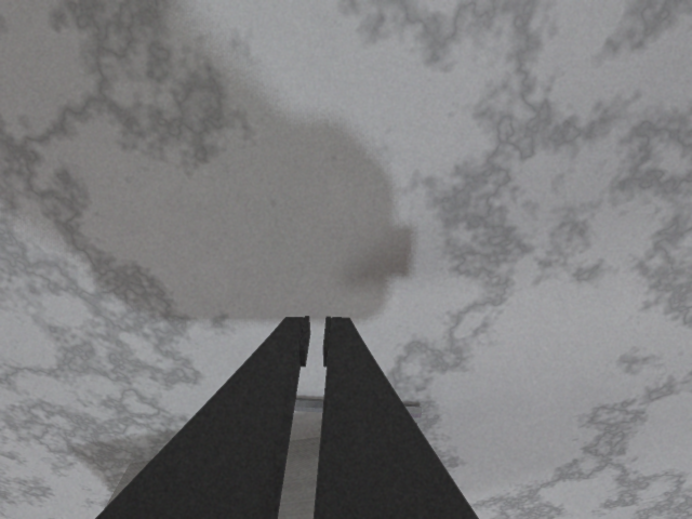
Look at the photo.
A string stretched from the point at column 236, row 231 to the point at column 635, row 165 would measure 11.9 cm.
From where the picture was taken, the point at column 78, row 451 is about 16.7 cm away.
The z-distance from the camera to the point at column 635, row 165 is 9.9 cm.
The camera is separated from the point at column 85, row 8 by 8.4 cm.
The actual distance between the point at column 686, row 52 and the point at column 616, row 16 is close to 2.1 cm.
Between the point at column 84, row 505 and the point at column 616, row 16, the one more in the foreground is the point at column 616, row 16.
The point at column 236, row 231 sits 11.1 cm from the camera.
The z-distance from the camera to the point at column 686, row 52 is 8.6 cm.
